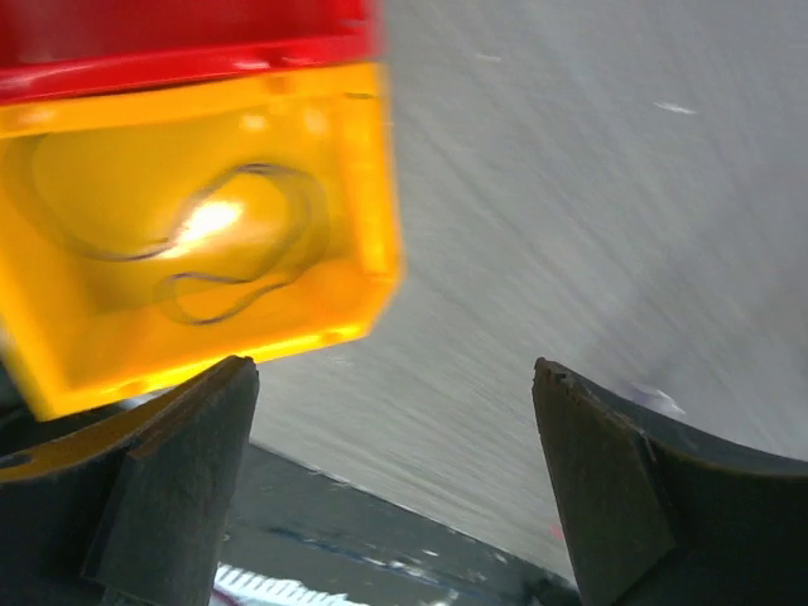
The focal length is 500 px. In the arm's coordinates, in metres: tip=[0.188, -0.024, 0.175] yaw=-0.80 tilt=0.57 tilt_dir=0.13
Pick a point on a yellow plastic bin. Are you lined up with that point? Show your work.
Yellow plastic bin: at (190, 226)
Where the gripper would land: (297, 227)
Error right in the picture ≈ -0.057 m
Error up in the picture ≈ 0.006 m
Picture right, in the arm's axes = (cos(yaw), sin(yaw)) = (cos(-0.80), sin(-0.80)) = (0.697, -0.717)
Picture up, in the arm's axes = (-sin(yaw), cos(yaw)) = (0.717, 0.697)
Move = error right × picture right + error up × picture up = -0.057 × (0.697, -0.717) + 0.006 × (0.717, 0.697) = (-0.035, 0.045) m
Goal = tip + move = (0.188, -0.024) + (-0.035, 0.045) = (0.153, 0.021) m
Distance to move = √((-0.035)² + 0.045²) = 0.057 m
Lined up (within 0.02 m)? 0.057 ≥ 0.02, so no
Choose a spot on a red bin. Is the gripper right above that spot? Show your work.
Red bin: at (63, 47)
Where the gripper would land: (297, 227)
Error right in the picture ≈ -0.095 m
Error up in the picture ≈ 0.092 m
Picture right, in the arm's axes = (cos(yaw), sin(yaw)) = (cos(-0.80), sin(-0.80)) = (0.697, -0.717)
Picture up, in the arm's axes = (-sin(yaw), cos(yaw)) = (0.717, 0.697)
Move = error right × picture right + error up × picture up = -0.095 × (0.697, -0.717) + 0.092 × (0.717, 0.697) = (0.000, 0.132) m
Goal = tip + move = (0.188, -0.024) + (0.000, 0.132) = (0.188, 0.108) m
Distance to move = √(0.000² + 0.132²) = 0.132 m
Lined up (within 0.02 m)? 0.132 ≥ 0.02, so no
